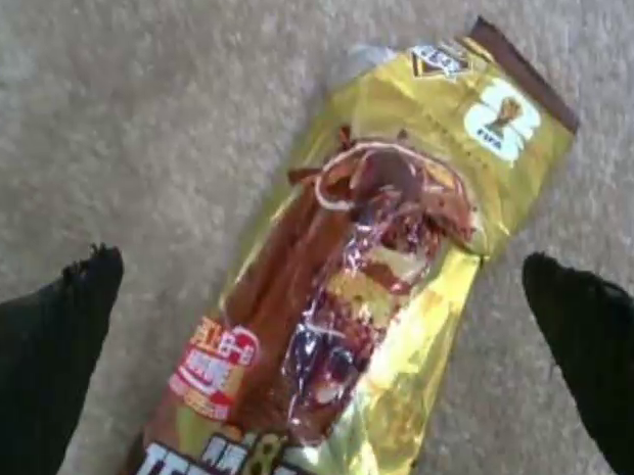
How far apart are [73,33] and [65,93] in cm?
2.0

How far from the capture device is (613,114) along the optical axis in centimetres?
19.9

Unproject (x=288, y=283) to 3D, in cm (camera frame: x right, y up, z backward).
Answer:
(-0.8, -1.0, -13.7)

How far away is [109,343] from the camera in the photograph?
14.8 centimetres

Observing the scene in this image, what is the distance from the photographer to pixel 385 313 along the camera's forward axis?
13.6cm

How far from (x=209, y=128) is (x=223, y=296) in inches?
2.12

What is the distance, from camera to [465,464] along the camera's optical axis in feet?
0.498

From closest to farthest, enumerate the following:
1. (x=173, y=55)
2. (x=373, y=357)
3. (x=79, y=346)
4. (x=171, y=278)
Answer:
(x=79, y=346)
(x=373, y=357)
(x=171, y=278)
(x=173, y=55)

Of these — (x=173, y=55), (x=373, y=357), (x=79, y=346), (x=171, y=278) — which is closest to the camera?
(x=79, y=346)

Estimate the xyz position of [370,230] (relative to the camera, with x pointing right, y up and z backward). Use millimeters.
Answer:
(15, 1, -141)

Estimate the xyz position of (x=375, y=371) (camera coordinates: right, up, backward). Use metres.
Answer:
(0.015, -0.027, -0.132)

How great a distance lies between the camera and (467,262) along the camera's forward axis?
147 millimetres

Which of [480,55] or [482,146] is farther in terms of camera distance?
[480,55]

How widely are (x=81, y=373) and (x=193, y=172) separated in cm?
8.0

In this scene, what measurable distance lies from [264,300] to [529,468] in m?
0.091

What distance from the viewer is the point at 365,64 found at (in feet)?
0.601

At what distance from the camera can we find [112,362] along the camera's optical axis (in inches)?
5.76

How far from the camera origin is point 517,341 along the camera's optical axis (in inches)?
6.56

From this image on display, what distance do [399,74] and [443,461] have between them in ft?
0.320

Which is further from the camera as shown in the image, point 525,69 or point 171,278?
point 525,69

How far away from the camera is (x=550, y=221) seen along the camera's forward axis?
0.596ft

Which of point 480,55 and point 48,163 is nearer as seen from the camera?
point 48,163

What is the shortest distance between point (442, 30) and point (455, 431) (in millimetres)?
117
